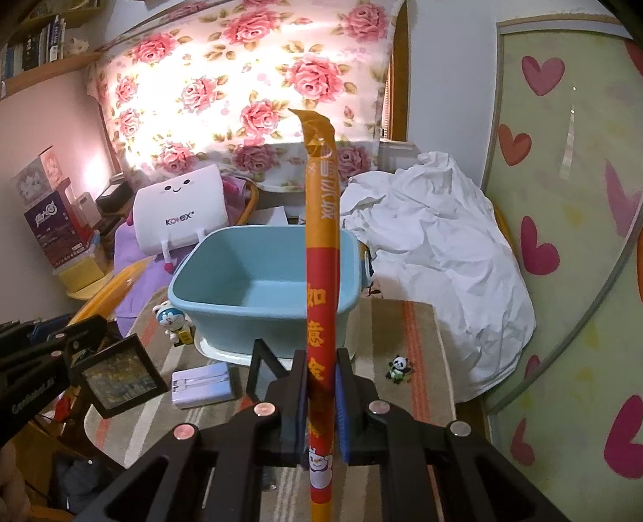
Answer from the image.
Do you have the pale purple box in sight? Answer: yes
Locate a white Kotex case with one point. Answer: (180, 208)
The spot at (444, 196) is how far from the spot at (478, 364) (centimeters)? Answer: 56.8
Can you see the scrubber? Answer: no
